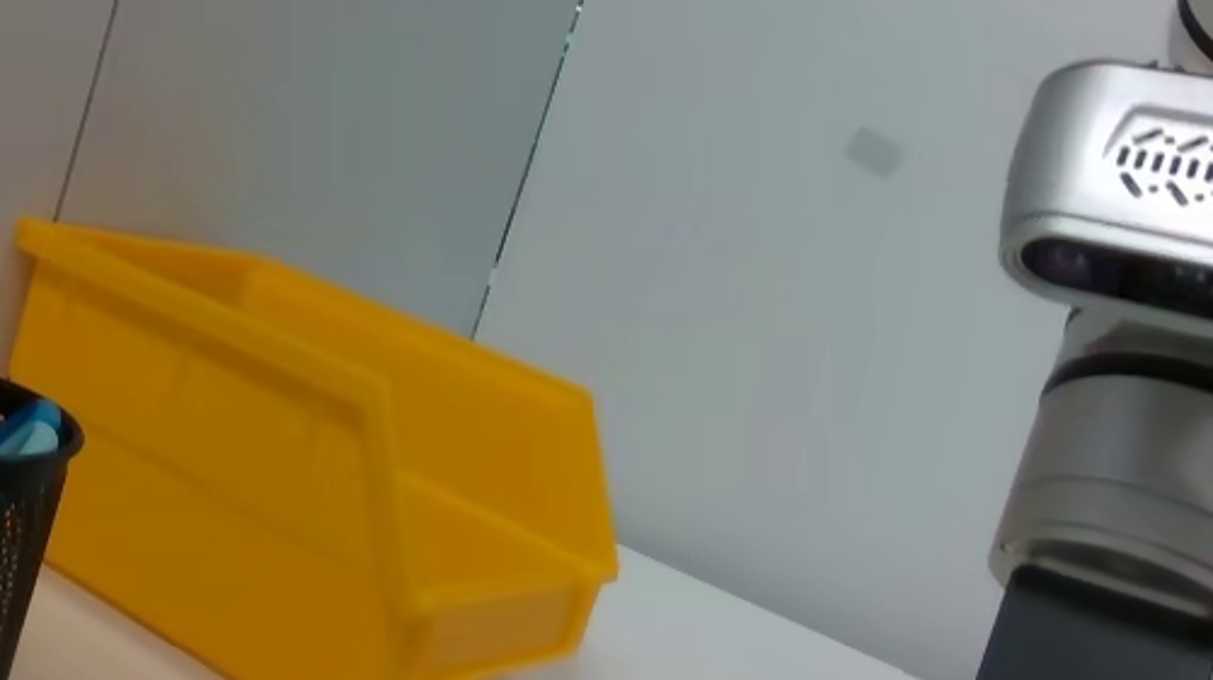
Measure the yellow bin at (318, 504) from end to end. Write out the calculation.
Actual size ~ 23.3 cm
Edge pixels: (12, 376), (589, 614)
Size in pixels = sqrt((589 - 12)**2 + (614 - 376)**2) = 624 px
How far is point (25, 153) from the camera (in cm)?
54.3
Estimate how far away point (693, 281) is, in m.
0.864
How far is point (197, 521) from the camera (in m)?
0.501
